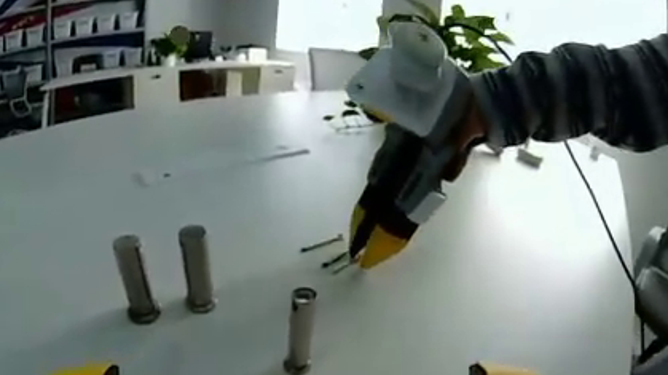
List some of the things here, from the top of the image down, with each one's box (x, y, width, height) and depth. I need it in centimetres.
1. white storage bin: [26, 22, 19, 24]; 318.0 cm
2. white storage bin: [100, 48, 23, 21]; 393.8 cm
3. white storage bin: [123, 48, 19, 19]; 411.2 cm
4. white desk: [41, 61, 254, 65]; 246.2 cm
5. metal cylinder: [179, 225, 36, 88]; 21.4 cm
6. metal cylinder: [113, 235, 48, 89]; 22.4 cm
7. metal cylinder: [284, 287, 33, 88]; 19.7 cm

